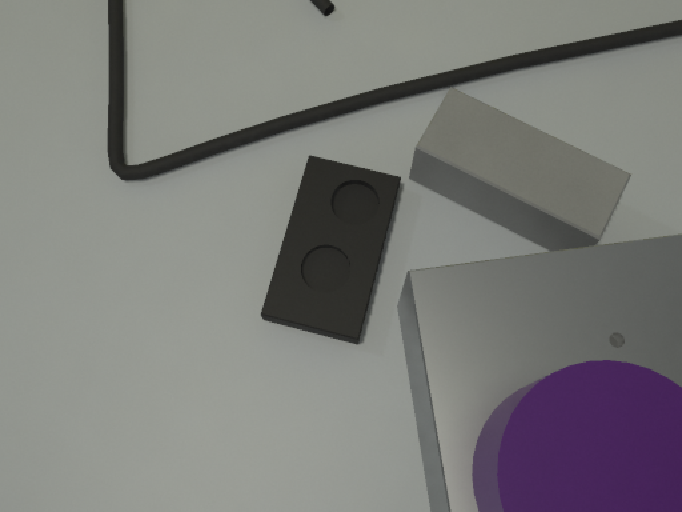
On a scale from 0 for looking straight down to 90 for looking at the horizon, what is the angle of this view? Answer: 17°
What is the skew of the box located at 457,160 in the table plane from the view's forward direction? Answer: 59°
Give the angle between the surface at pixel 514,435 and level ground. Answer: 0°
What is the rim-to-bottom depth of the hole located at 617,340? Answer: 0.2 inches
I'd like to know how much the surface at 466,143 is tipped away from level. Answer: 0°
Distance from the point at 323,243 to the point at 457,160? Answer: 2.1 inches
